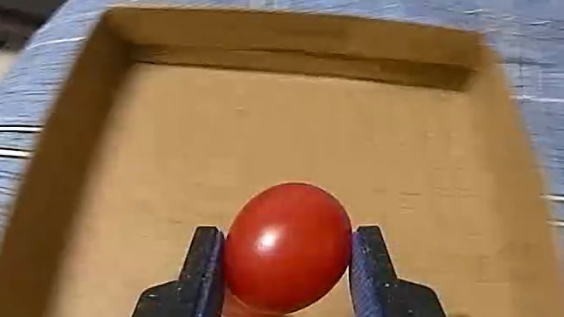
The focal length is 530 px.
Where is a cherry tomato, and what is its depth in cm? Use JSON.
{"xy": [288, 244], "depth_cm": 11.0}
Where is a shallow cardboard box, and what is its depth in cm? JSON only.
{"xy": [179, 113], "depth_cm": 25.6}
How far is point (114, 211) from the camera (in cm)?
21.6
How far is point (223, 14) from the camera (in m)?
0.259
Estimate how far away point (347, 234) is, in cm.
11.9
